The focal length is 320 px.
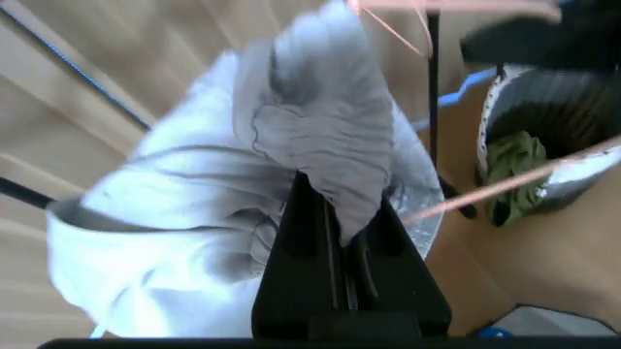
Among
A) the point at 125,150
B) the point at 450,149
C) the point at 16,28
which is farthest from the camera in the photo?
the point at 450,149

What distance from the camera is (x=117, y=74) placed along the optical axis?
2.099 feet

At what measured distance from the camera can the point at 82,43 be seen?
57.5 centimetres

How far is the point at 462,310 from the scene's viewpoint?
1.012m

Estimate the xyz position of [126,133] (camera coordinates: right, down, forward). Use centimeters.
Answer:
(-42.7, -9.4, 74.3)

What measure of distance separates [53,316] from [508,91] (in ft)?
5.712

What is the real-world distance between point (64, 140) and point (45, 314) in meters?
0.775

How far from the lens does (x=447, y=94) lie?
4.357 feet

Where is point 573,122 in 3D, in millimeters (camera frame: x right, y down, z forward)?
(896, -170, 1062)

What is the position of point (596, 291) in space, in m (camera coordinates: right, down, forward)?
(0.849, 0.350, 0.930)

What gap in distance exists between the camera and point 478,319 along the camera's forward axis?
3.249 ft

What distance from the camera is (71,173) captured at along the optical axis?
0.742 m

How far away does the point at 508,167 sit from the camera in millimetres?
708

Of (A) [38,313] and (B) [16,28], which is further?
(A) [38,313]

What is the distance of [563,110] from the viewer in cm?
107.6

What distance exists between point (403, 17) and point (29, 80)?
0.895m

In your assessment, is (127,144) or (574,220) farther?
(574,220)

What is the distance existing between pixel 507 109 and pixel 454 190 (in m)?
0.330

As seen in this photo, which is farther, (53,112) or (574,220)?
(574,220)

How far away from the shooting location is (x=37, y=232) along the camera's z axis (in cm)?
80.8

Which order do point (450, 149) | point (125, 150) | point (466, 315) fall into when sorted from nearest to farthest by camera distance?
point (125, 150), point (466, 315), point (450, 149)

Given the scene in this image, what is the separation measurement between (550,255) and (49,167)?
1407 mm

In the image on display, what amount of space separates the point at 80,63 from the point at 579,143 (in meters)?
1.412
